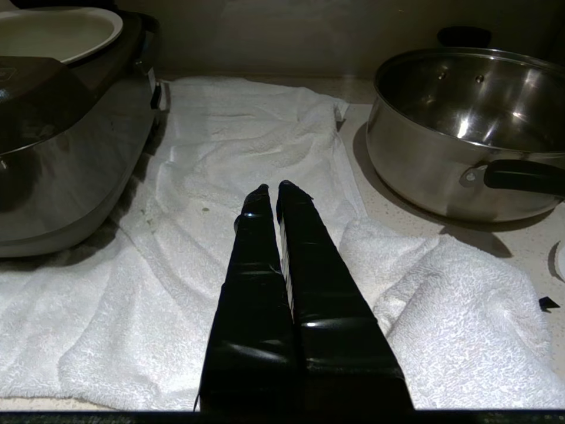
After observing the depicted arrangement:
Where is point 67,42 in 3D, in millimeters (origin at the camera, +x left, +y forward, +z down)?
(295, 490, -232)

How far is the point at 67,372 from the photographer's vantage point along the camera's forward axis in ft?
0.940

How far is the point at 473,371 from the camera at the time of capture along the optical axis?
25.2 centimetres

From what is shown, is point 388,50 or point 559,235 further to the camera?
point 388,50

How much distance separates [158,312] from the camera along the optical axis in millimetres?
333

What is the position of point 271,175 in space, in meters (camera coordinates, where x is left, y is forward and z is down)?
(0.016, 0.481, -0.046)

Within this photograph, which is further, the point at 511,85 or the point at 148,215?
the point at 511,85

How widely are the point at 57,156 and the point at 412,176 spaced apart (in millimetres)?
354

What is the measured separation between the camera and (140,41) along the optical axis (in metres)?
0.416

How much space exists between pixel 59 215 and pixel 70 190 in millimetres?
25

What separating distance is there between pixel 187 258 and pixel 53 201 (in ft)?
0.439

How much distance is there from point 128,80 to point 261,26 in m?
0.301

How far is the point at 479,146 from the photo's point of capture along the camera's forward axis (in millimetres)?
371

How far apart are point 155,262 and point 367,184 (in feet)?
0.914

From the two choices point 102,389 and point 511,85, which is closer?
point 102,389

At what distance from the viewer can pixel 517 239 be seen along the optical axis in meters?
0.453

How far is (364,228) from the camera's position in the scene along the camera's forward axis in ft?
1.244

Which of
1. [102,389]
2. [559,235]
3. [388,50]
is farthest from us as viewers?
[388,50]

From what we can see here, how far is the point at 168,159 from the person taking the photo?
0.486 meters

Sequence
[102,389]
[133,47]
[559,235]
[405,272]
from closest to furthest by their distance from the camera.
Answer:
[102,389] → [405,272] → [133,47] → [559,235]

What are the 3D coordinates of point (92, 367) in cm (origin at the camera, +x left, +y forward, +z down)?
(15.4, 29.1, 12.6)

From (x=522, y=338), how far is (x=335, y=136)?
33.4 centimetres

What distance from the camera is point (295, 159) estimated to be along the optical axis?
50.9 centimetres
